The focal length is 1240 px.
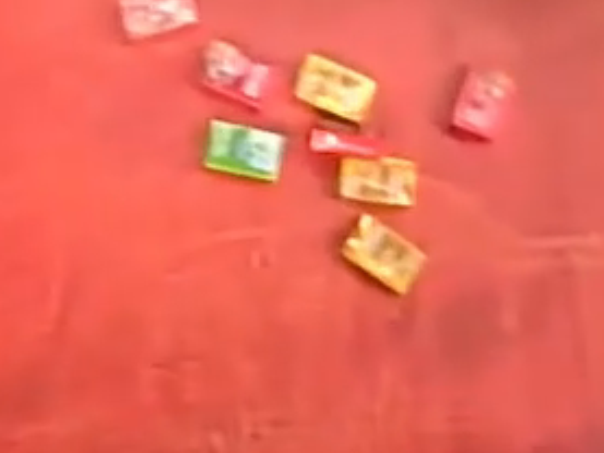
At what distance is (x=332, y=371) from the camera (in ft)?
1.422

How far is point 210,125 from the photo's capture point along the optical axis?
434 millimetres

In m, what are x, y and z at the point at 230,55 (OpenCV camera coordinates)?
(-0.026, -0.061, 0.438)

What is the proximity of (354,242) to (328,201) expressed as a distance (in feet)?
0.057

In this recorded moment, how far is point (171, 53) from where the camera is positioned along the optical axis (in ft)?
1.429

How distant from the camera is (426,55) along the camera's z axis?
44.9cm

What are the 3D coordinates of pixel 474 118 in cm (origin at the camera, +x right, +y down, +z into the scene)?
(6.1, -3.8, 44.6)

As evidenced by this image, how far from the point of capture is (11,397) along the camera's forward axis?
42.1 centimetres

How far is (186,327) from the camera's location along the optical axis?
43.0 centimetres

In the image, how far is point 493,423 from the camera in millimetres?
438

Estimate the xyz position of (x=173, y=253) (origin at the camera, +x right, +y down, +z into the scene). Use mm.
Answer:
(-45, 10, 432)

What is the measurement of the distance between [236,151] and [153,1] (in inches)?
2.39

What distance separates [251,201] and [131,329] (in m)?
0.061

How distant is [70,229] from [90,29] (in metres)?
0.071

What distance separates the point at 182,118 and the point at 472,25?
0.112 m

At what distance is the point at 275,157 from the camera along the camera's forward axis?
435 mm

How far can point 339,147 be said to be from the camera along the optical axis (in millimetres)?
436
